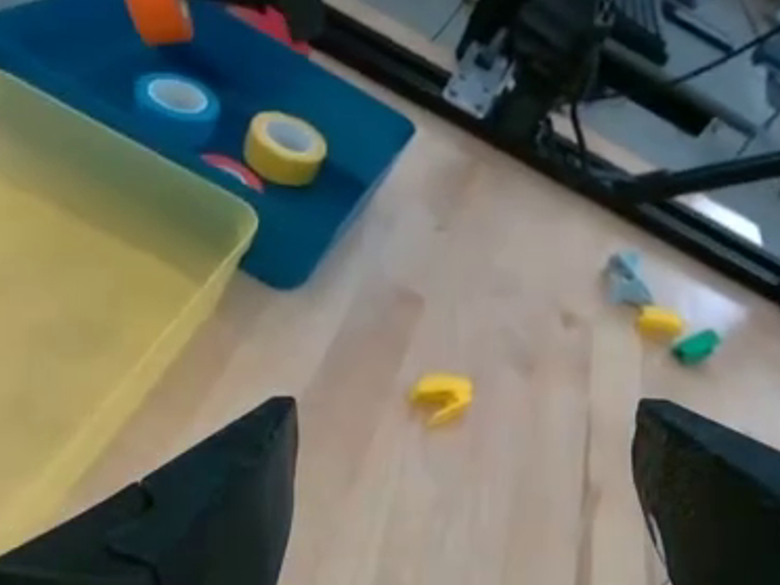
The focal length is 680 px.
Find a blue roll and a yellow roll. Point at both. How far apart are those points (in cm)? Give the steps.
Blue roll: at (175, 95), depth ≈ 50.1 cm
Yellow roll: at (288, 145), depth ≈ 52.0 cm
Difference across the image ≈ 8.8 cm
Depth difference = 52.0 - 50.1 = 1.9 cm
Distance = √(difference across the image² + depth difference²) = √(8.8² + 1.9²) = 9.0 cm
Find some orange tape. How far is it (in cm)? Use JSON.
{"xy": [162, 19], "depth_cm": 37.7}
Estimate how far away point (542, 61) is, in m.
0.676
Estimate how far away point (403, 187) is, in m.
0.597
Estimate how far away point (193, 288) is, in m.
0.420
